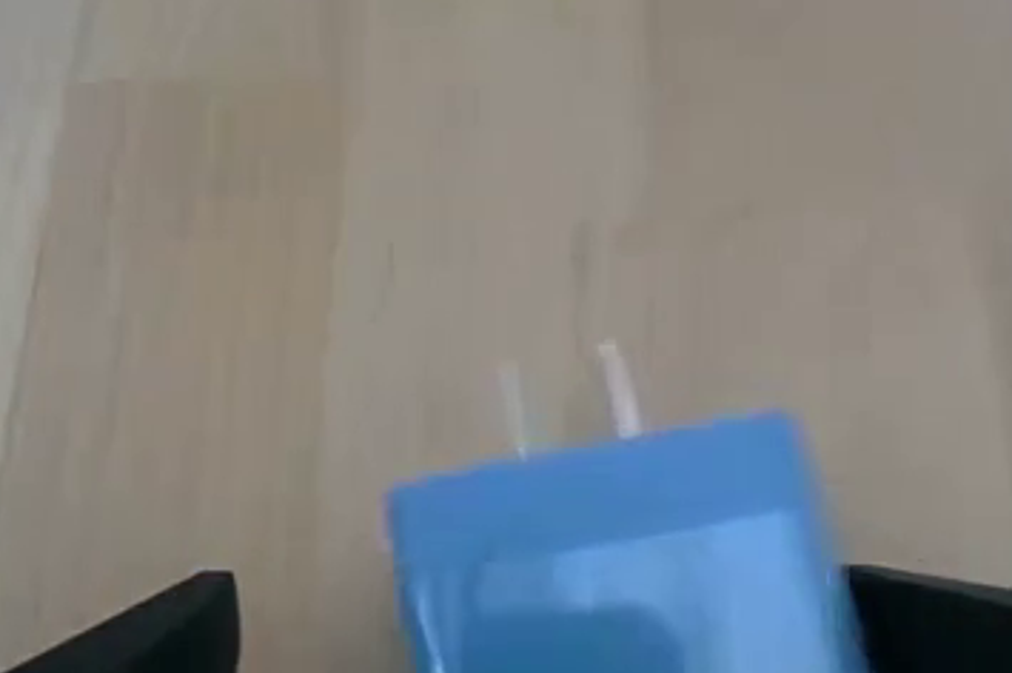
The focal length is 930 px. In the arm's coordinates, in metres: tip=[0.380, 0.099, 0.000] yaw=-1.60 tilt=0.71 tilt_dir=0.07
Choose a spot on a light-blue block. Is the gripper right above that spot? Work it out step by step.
Light-blue block: at (648, 671)
Where the gripper would land: (548, 610)
Gap right in the picture ≈ 0.010 m
Gap up in the picture ≈ -0.010 m
Picture right, in the arm's axes = (cos(yaw), sin(yaw)) = (cos(-1.60), sin(-1.60)) = (-0.029, -1.000)
Picture up, in the arm's axes = (-sin(yaw), cos(yaw)) = (1.000, -0.029)
Move = gap right · picture right + gap up · picture up = 0.010 · (-0.029, -1.000) + (-0.010) · (1.000, -0.029) = (-0.010, -0.010) m
Goal = tip + move = (0.380, 0.099) + (-0.010, -0.010) = (0.370, 0.089) m
Length of the move = √((-0.010)² + (-0.010)²) = 0.014 m
Lined up (within 0.02 m)? 0.014 < 0.02, so yes
